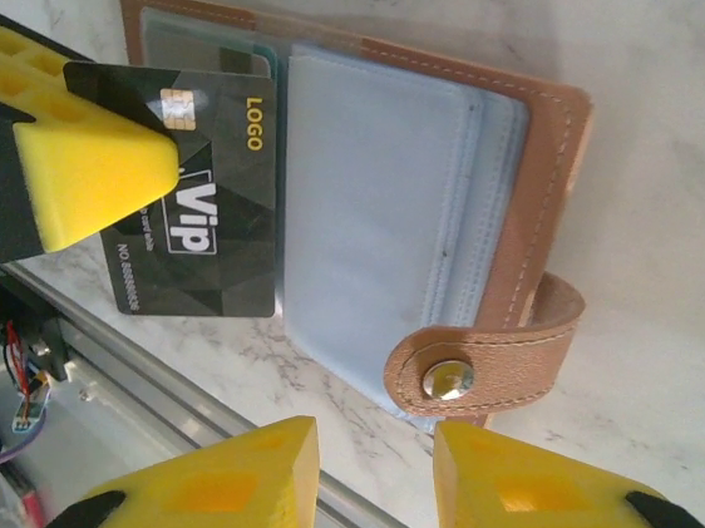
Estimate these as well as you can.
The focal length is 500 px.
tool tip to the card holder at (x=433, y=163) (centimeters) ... 5.9
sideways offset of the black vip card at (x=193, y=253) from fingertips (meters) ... left by 0.059
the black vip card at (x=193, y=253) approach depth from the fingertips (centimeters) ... 7.4
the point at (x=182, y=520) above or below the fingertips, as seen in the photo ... below
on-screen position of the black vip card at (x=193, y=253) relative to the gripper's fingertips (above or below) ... above
